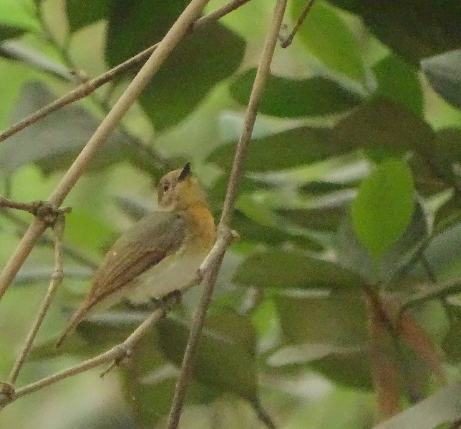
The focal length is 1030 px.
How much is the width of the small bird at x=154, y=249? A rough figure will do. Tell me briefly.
About 44mm across.
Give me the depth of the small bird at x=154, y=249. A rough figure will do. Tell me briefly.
Roughly 563mm.
